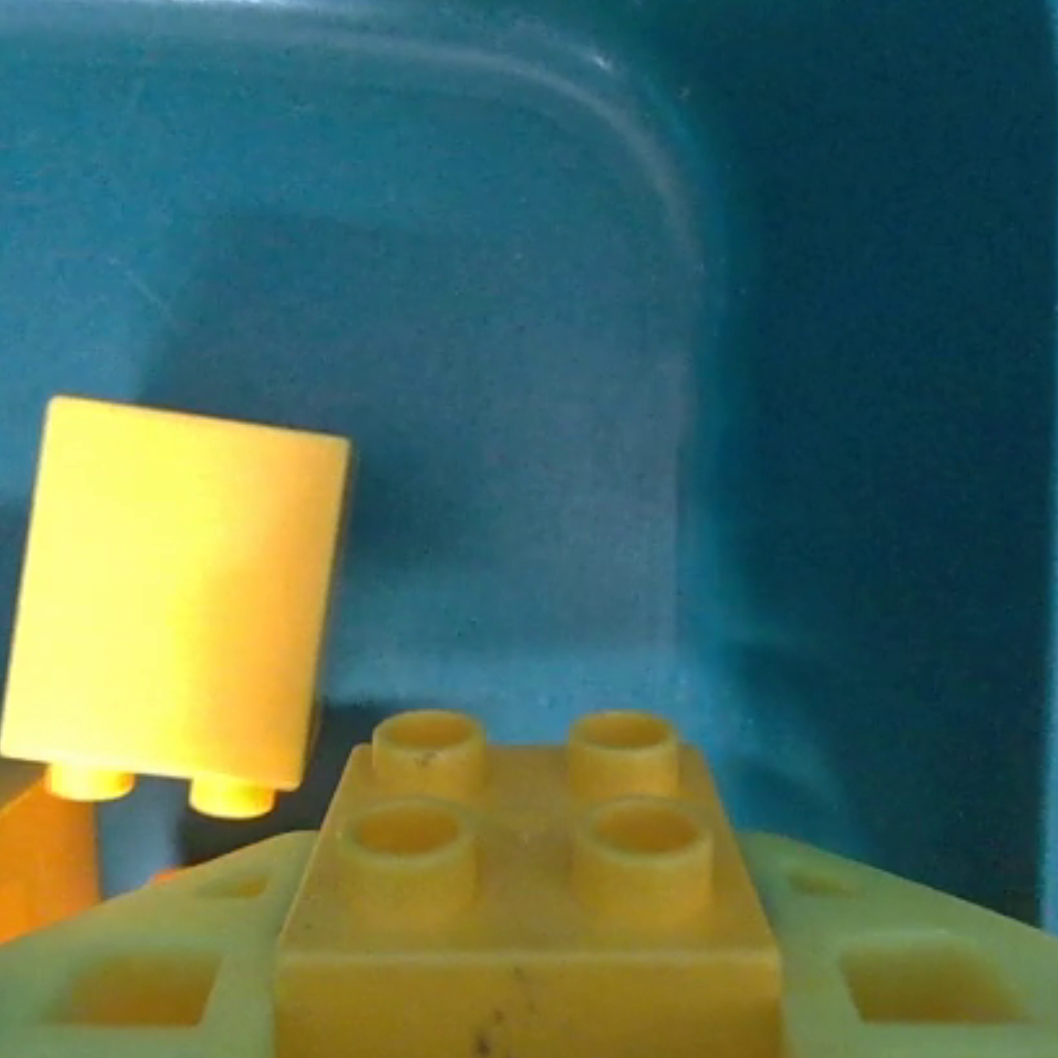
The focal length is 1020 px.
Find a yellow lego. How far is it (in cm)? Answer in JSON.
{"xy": [182, 529], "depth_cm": 10.7}
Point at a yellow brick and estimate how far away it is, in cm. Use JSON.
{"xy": [526, 935], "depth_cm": 6.2}
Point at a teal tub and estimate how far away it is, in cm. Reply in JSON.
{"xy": [671, 215], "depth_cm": 14.3}
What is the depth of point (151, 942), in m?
0.07
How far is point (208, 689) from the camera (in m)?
0.11
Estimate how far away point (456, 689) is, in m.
0.14
